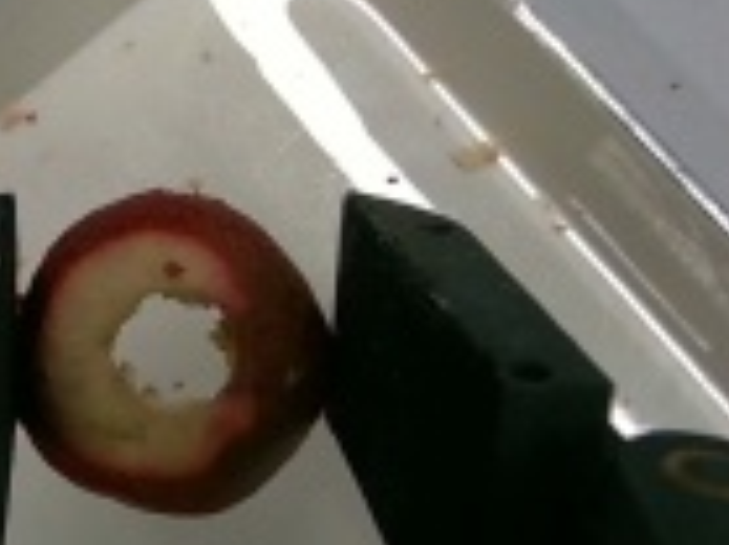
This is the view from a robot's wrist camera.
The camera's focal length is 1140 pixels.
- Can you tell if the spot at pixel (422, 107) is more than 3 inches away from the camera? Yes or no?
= yes
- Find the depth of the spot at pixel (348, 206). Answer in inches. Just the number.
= 3.9
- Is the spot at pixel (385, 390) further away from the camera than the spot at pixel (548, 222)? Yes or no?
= no
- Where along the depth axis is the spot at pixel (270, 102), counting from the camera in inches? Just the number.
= 5.7
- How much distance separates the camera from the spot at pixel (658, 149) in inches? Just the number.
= 5.1
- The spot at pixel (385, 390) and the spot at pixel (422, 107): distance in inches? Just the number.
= 2.4
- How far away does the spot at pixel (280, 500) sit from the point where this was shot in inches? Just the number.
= 5.5
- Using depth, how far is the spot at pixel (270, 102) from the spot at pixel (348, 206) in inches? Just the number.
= 1.9
